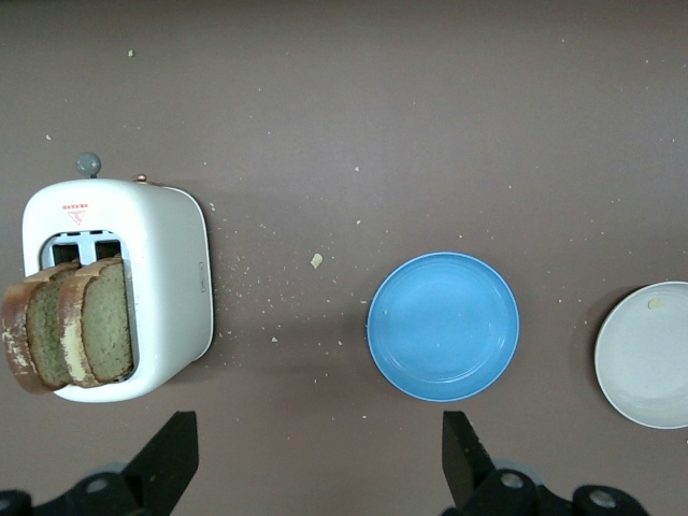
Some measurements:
**To the gripper's fingertips, which is closer: the blue plate at (x=443, y=316) or the slice?**
slice

**Looking at this photo, which direction (right or left) should the gripper shift to line up with the toaster?**
left

**If the toaster were slid to the blue plate at (x=443, y=316), which way would it move in the image, down or up?**
down

